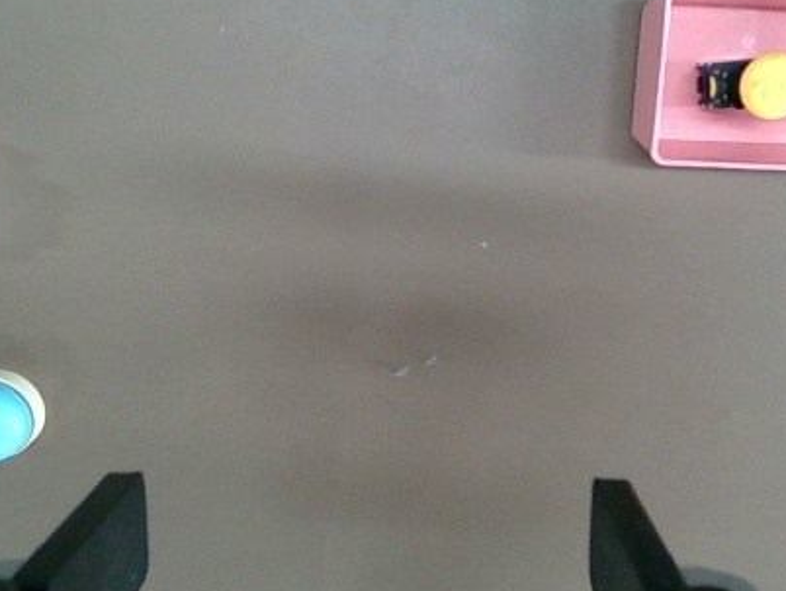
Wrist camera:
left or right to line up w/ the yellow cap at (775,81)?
right
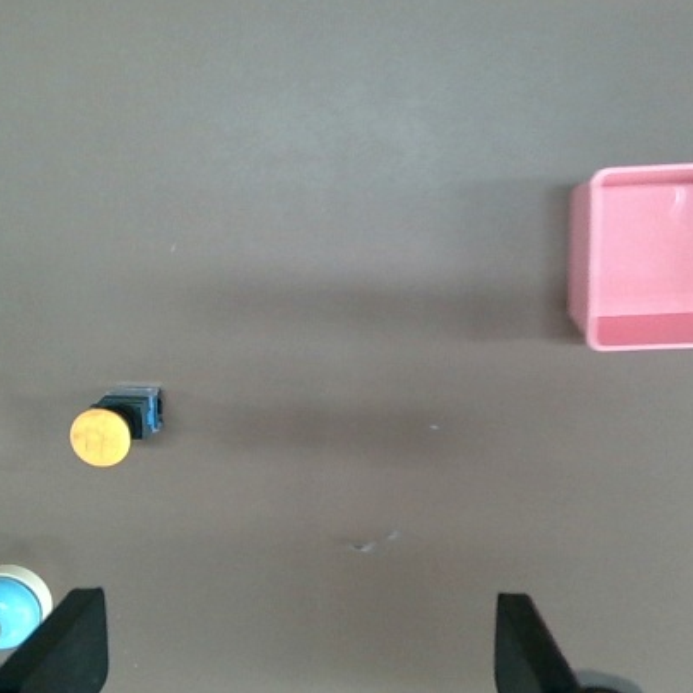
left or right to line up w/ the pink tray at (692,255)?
right
